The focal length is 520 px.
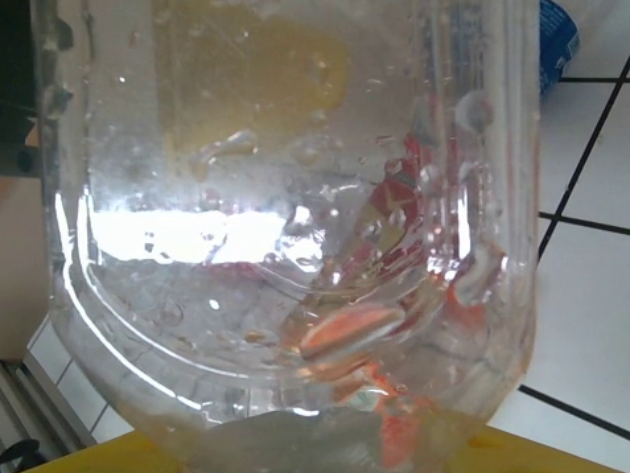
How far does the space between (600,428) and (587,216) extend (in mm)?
117

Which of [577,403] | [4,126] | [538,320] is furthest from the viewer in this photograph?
[538,320]

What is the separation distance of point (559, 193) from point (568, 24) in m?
0.100

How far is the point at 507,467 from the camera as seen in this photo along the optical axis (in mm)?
69

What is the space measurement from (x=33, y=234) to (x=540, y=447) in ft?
2.288

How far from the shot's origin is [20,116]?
14.4 cm

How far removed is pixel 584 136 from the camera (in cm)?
32.3

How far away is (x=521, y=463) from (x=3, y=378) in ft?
2.239

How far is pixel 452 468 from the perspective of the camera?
0.071 metres

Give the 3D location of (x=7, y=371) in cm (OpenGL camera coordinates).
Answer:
(-37.8, -16.6, -62.2)

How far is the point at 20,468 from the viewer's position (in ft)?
1.525

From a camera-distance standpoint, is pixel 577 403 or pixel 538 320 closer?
pixel 577 403

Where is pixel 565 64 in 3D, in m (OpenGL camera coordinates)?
(0.155, 0.106, -0.327)

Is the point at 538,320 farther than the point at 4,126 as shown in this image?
Yes

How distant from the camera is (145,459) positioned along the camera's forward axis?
0.072m

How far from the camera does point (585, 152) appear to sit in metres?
0.320

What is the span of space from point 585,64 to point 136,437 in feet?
1.208

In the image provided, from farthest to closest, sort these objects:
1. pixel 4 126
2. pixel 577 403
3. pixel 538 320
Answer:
pixel 538 320 → pixel 577 403 → pixel 4 126

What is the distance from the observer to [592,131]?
0.322 metres

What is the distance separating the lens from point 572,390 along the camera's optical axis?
259 mm

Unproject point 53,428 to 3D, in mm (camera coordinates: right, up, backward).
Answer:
(-258, -190, -499)

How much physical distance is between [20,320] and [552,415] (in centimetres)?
64.4
